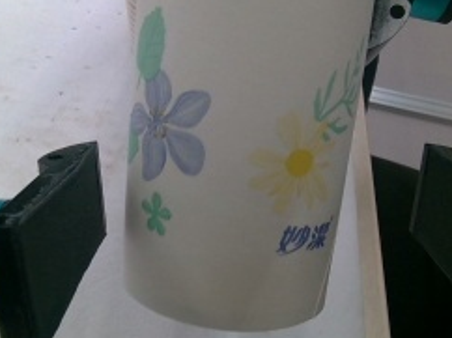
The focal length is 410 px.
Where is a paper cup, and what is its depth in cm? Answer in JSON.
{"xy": [256, 2], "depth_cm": 7.5}
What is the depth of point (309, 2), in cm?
7.6
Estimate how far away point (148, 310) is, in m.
0.182
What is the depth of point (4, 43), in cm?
31.1
